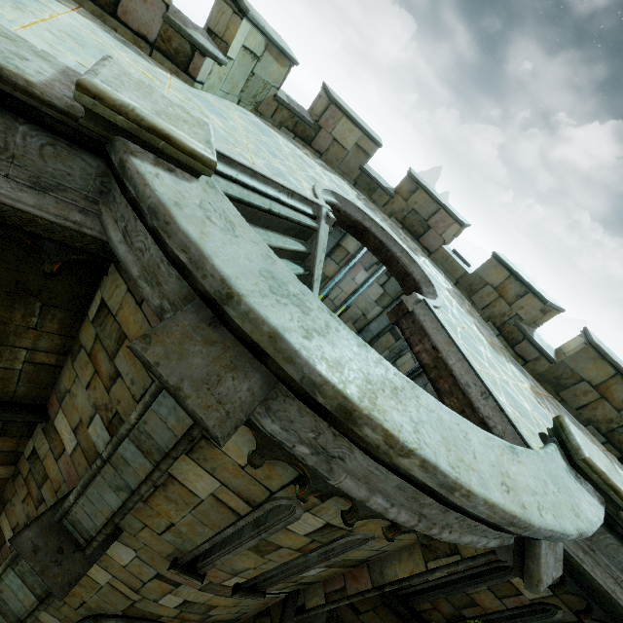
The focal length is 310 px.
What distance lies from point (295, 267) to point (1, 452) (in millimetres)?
5646

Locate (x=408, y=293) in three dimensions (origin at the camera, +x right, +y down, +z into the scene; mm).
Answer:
(2350, -437, 7559)

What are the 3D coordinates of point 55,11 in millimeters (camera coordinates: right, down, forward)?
(-2954, -3472, 3602)

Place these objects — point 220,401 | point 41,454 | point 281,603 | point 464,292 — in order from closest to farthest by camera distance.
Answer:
point 220,401 < point 41,454 < point 281,603 < point 464,292

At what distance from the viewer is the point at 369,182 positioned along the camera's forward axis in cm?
1005

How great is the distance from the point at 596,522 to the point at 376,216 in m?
7.54

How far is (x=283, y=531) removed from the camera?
351 centimetres

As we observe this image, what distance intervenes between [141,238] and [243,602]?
6.00 metres

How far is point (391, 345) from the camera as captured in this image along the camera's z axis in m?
10.9

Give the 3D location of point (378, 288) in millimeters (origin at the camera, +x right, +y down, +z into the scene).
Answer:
(2413, -828, 11273)

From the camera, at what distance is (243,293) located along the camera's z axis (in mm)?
1992

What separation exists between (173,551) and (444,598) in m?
5.31

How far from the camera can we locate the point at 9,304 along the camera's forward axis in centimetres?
340

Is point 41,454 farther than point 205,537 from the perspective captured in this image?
Yes

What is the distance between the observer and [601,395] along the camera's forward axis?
716cm

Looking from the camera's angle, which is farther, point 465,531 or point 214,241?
point 465,531

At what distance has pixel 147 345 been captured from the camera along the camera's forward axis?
2.05m

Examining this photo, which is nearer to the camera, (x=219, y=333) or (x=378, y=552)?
(x=219, y=333)

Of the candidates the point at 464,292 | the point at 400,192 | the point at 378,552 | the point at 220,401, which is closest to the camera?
the point at 220,401

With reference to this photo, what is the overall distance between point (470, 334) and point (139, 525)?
6380 millimetres

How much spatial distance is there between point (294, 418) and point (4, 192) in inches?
112

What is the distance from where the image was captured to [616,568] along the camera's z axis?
454 cm

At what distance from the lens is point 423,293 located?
6.95 m
